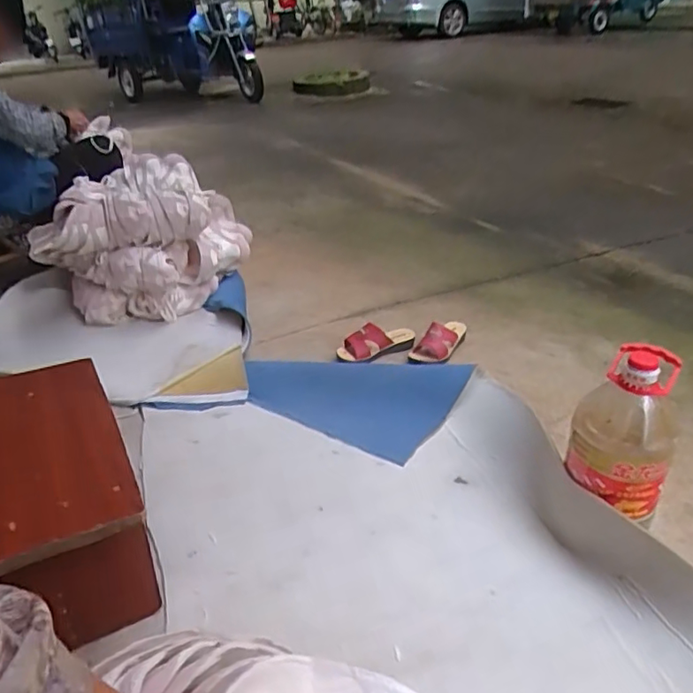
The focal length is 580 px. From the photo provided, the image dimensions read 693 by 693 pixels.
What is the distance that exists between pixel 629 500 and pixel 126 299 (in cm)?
133.8

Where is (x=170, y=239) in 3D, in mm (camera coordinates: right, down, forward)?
(-481, -290, 1573)

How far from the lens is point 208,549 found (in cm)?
98.3

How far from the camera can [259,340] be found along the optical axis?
1565 mm

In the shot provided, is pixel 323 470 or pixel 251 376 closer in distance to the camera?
pixel 323 470

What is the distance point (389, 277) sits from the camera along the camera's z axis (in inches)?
70.60

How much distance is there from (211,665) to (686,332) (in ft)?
4.69

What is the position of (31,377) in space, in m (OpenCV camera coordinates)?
(-0.545, 0.054, 0.998)

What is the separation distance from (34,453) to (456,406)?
0.81m

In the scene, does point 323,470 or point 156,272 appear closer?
point 323,470

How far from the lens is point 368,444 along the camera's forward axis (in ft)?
4.17

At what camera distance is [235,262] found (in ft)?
5.76

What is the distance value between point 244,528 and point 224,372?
0.49 m

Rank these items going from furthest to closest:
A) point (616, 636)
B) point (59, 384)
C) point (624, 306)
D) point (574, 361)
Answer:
point (624, 306), point (574, 361), point (59, 384), point (616, 636)

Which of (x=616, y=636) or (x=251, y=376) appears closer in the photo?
(x=616, y=636)

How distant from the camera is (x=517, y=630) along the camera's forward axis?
84.0cm

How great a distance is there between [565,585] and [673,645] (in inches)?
6.15

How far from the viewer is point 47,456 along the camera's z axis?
82.0cm

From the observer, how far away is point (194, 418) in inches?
51.20

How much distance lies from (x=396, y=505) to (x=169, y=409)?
0.58 metres

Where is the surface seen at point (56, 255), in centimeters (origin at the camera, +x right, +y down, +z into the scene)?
(-77.7, -24.2, 154.4)

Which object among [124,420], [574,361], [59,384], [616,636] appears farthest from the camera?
[574,361]

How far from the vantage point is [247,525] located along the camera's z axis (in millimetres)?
1021
